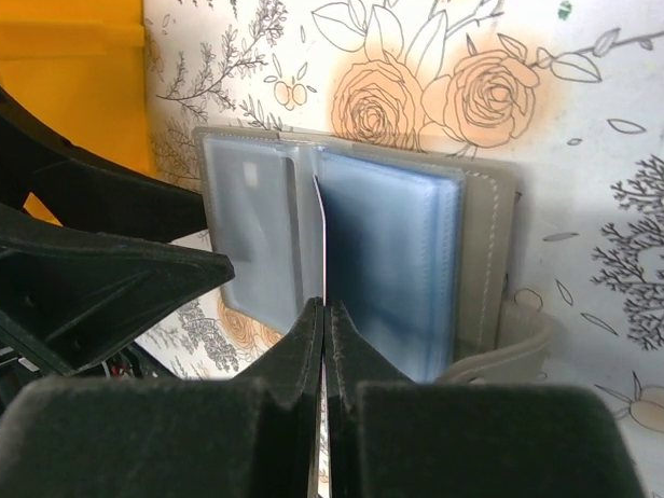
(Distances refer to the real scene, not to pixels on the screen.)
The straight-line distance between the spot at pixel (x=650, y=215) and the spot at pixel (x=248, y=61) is 16 centimetres.
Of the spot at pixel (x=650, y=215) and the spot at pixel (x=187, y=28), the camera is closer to the spot at pixel (x=650, y=215).
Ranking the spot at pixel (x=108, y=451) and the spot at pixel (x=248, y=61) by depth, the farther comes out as the spot at pixel (x=248, y=61).
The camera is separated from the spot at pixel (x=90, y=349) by 18 centimetres.
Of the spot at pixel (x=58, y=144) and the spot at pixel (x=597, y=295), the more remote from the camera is the spot at pixel (x=58, y=144).
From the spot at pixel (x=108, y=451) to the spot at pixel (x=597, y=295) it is 12 centimetres.
